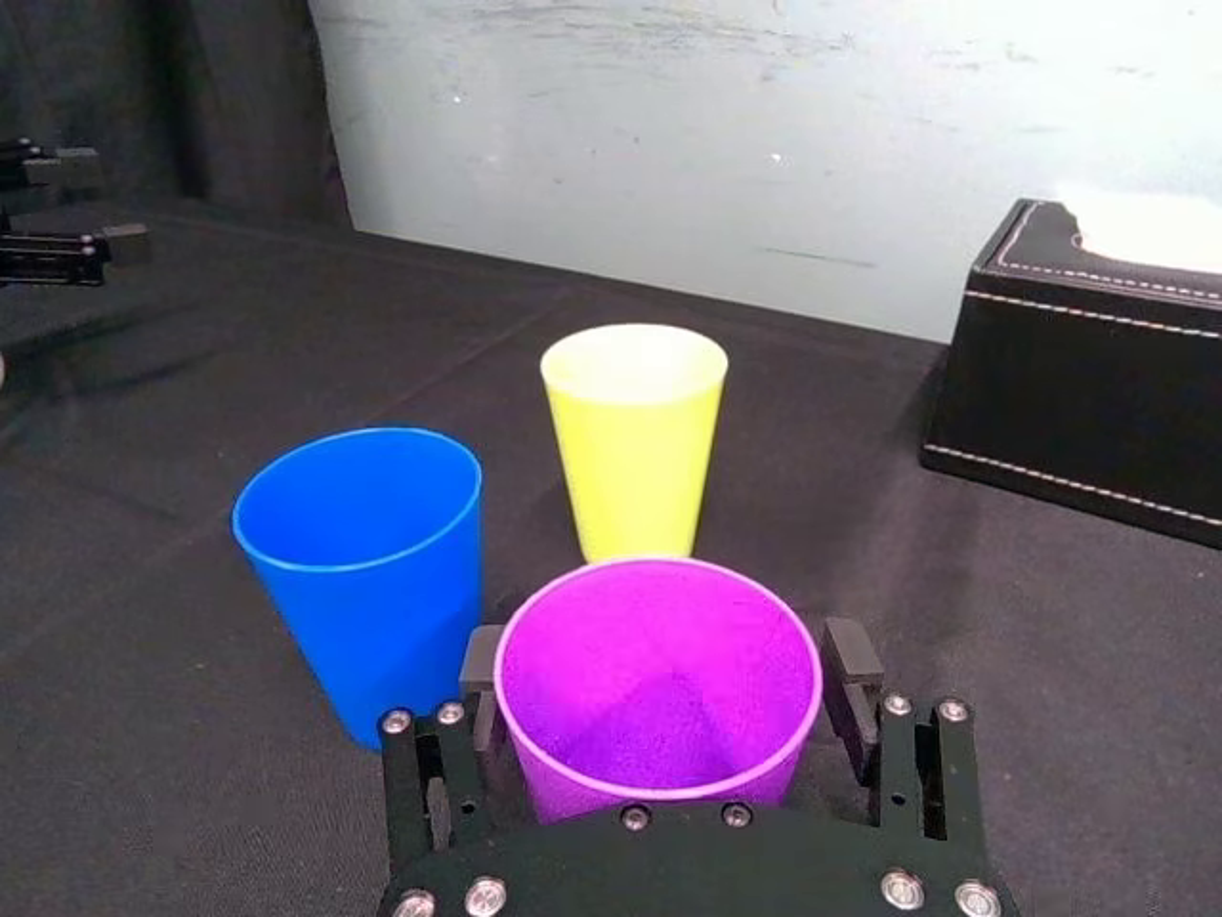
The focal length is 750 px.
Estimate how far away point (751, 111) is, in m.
0.70
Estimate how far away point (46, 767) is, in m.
0.22
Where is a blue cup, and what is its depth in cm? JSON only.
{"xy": [358, 526], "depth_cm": 23.2}
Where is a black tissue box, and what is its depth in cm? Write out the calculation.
Position in the image: (1079, 400)
Endpoints: (1068, 504), (1134, 265)
Apparent size = √((1134 − 1068)² + (504 − 265)²) = 248 px
Physical size ≈ 9.9 cm
Distance from the camera = focal length × physical size ÷ apparent size = 750 × 9.9 ÷ 248 = 29.9 cm
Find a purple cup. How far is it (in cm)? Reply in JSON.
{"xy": [659, 679], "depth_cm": 19.4}
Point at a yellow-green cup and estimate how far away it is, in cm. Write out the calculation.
Position in the image: (625, 501)
Endpoints: (557, 446), (713, 436)
Apparent size = √((713 − 557)² + (446 − 436)²) = 156 px
Physical size ≈ 5.4 cm
Distance from the camera = focal length × physical size ÷ apparent size = 750 × 5.4 ÷ 156 = 26.0 cm
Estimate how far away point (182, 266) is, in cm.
59.7
